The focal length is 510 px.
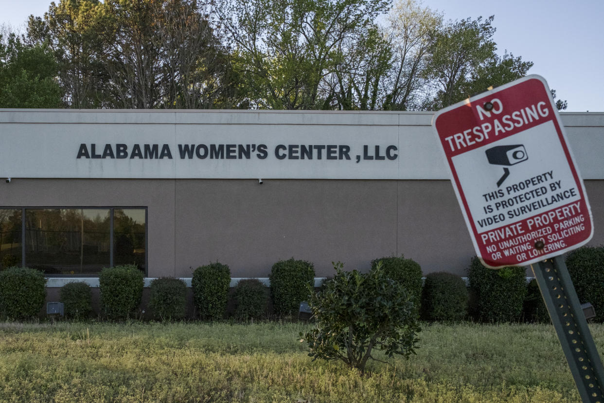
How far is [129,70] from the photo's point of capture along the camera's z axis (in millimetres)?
26688

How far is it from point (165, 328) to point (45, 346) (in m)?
2.14

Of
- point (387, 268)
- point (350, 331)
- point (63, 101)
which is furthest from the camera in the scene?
point (63, 101)

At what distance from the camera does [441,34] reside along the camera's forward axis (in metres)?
31.5

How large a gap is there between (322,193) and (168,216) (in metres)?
3.30

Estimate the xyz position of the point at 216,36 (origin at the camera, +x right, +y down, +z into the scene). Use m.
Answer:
(-4.54, -8.76, 26.91)

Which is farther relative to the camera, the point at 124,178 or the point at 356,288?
the point at 124,178

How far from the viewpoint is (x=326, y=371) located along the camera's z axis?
579cm

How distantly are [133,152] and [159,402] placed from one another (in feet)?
22.8

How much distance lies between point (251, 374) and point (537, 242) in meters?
4.75

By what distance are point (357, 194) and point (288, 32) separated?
1887 cm

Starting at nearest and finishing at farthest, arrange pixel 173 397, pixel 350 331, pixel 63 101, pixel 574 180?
pixel 574 180, pixel 173 397, pixel 350 331, pixel 63 101

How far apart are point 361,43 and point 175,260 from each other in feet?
70.3

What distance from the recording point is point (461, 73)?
103 feet

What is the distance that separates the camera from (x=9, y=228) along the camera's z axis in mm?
10727

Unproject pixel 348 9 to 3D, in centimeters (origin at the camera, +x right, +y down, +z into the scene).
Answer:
(268, -1092, 2884)

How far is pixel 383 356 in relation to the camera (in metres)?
6.93

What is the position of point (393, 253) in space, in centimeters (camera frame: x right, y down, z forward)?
(196, 112, 1086)

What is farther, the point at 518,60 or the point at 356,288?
the point at 518,60

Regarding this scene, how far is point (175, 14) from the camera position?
26.0m

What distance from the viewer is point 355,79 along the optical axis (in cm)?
2938

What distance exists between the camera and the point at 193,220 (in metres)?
10.8

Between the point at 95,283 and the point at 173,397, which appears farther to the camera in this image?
the point at 95,283
